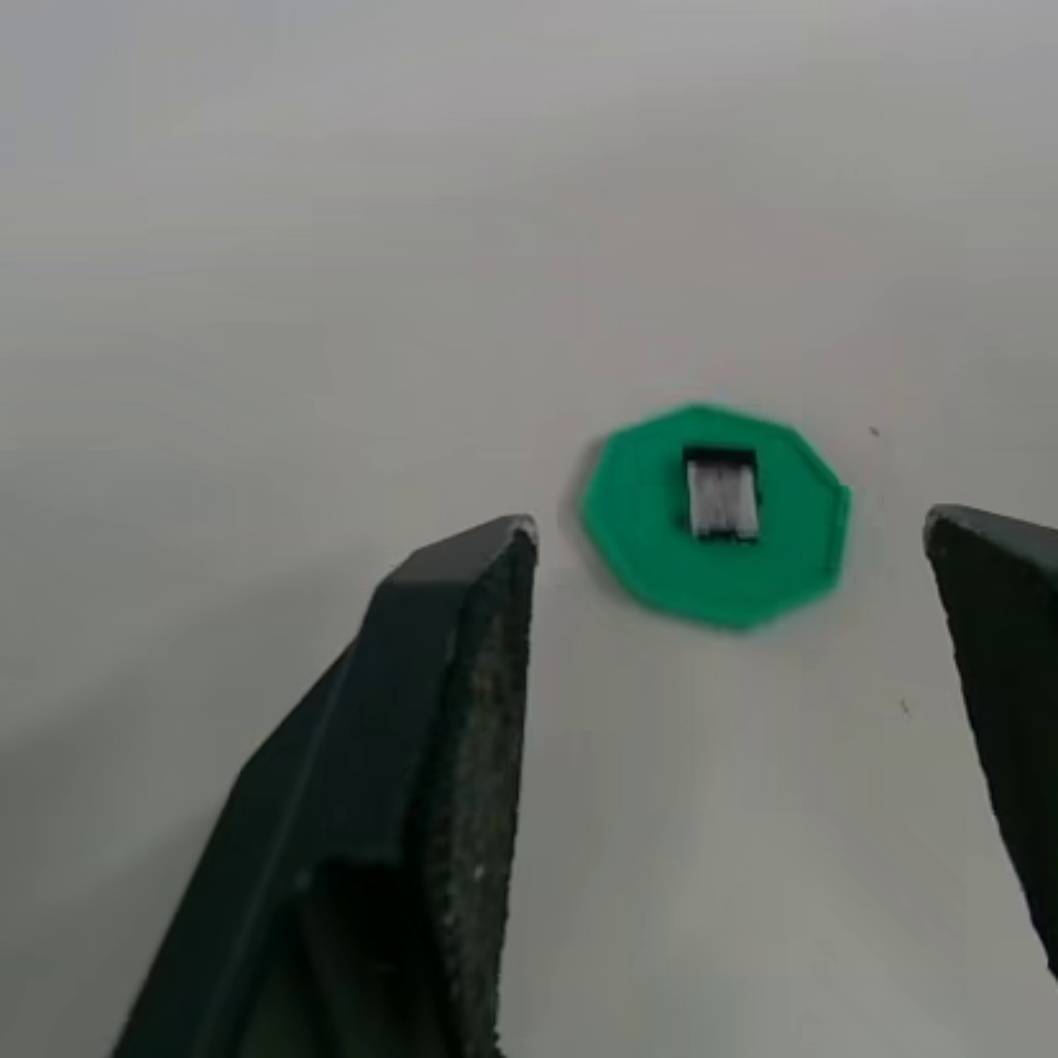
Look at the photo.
Q: Do you know how wide the receiver is?
A: For the receiver, the width is 1.3 centimetres.
Q: What distance separates the receiver from the camera?
A: From where the picture was taken, the receiver is about 18.8 centimetres away.
